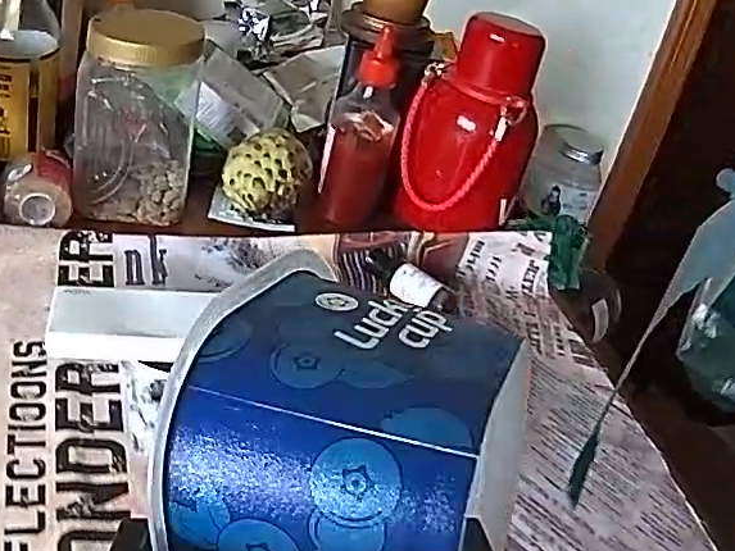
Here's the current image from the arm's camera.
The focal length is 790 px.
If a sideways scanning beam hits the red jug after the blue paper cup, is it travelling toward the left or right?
Right.

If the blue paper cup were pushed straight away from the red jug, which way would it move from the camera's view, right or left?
Left.

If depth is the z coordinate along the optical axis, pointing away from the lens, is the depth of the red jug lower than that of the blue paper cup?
No.

